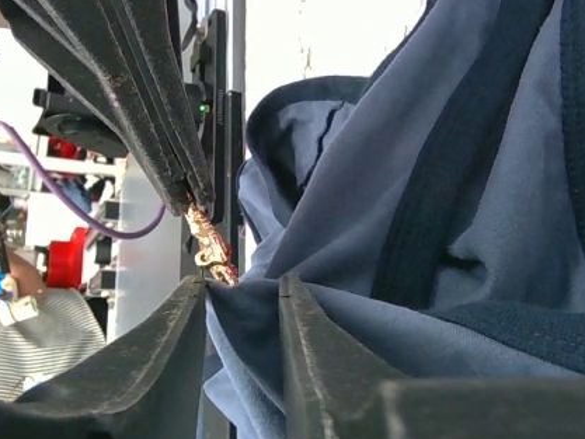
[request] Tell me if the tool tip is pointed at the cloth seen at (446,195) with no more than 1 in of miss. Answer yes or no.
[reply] no
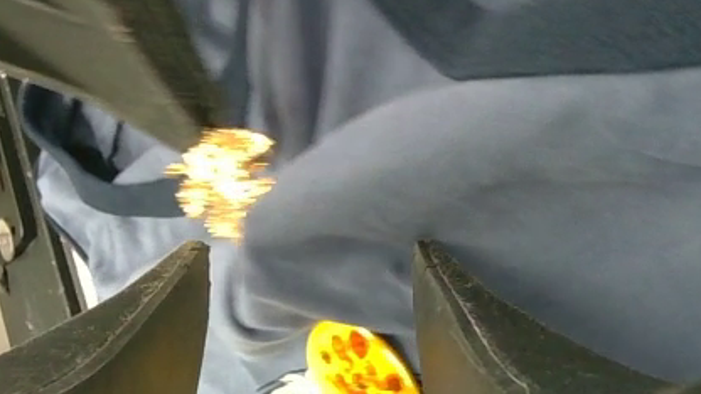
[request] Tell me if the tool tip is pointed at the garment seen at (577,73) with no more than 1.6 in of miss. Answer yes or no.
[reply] no
